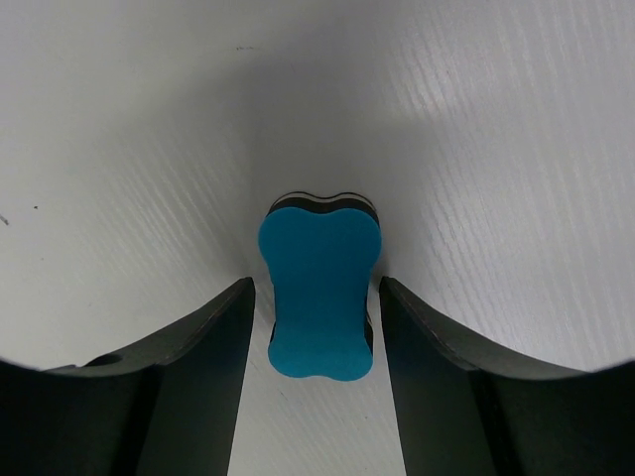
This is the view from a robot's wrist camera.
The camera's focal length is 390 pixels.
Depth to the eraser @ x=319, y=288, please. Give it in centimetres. 13.3 centimetres
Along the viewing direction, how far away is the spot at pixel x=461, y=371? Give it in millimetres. 66 millimetres
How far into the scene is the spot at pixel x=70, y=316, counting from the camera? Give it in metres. 0.175 metres
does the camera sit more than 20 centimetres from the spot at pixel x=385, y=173 No
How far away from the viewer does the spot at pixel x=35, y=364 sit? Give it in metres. 0.191 metres
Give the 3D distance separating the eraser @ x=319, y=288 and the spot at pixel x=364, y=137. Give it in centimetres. 5.3 centimetres
